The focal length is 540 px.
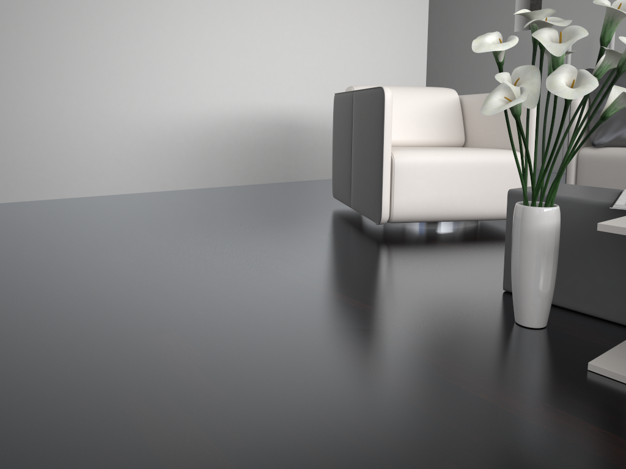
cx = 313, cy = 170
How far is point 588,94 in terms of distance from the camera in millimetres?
1224

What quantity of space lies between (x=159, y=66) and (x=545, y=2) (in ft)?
13.6

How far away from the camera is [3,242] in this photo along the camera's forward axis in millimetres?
2183

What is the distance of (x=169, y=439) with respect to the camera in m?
0.87

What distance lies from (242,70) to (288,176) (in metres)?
0.92

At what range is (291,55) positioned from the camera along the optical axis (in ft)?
13.9

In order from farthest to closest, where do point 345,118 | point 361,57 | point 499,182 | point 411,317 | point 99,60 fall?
point 361,57
point 99,60
point 345,118
point 499,182
point 411,317

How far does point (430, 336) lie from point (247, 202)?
6.86 ft

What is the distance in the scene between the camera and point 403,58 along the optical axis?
16.2 ft

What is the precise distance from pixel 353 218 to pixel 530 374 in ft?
5.63

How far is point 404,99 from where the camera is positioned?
298 centimetres

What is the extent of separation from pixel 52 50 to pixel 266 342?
8.78 feet

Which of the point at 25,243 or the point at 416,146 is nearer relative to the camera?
the point at 25,243

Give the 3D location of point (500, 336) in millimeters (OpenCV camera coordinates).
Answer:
(454, 404, 1305)

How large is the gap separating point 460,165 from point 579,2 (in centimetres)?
391

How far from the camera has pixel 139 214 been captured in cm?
282

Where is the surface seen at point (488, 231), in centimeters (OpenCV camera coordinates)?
(82, 29, 251)

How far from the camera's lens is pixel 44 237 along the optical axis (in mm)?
2278

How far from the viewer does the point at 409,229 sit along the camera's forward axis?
99.6 inches

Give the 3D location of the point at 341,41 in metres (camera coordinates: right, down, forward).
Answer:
(0.24, -1.07, 4.50)

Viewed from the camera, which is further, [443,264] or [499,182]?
[499,182]

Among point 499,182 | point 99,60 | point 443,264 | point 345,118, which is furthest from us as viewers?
point 99,60

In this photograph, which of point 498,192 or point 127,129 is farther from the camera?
point 127,129
